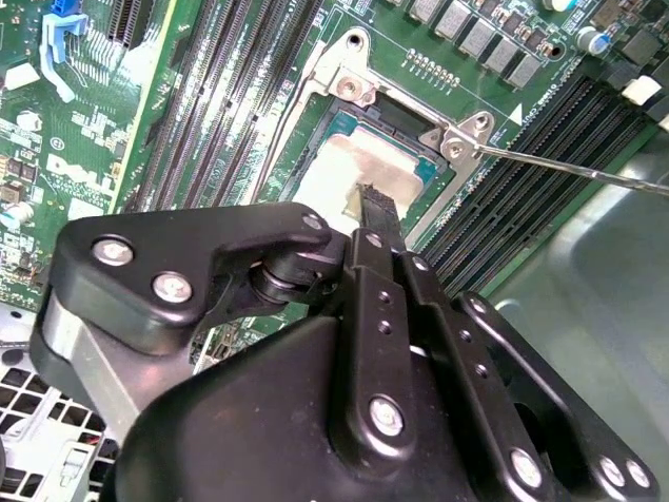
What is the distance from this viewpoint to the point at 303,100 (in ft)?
0.492

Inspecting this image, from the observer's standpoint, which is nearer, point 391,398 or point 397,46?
point 391,398

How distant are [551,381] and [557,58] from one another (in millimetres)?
111

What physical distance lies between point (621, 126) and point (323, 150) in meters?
0.111

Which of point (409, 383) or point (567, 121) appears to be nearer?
point (409, 383)

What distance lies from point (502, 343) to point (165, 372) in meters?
0.082

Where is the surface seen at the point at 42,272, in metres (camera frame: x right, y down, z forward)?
(-0.140, 0.010, 0.198)

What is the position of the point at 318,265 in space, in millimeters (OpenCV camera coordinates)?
(-4, 4, 113)

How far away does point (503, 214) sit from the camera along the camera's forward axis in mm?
178

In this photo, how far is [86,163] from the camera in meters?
0.165

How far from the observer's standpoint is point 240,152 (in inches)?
6.34

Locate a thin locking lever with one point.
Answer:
(568, 167)

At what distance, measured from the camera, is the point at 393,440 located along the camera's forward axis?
0.062 metres

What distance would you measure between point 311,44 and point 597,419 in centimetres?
13.6

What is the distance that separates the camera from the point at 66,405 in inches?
9.76

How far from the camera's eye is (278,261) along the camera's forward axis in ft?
0.363

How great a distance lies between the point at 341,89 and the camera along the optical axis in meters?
0.144

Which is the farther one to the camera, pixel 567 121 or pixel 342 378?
pixel 567 121
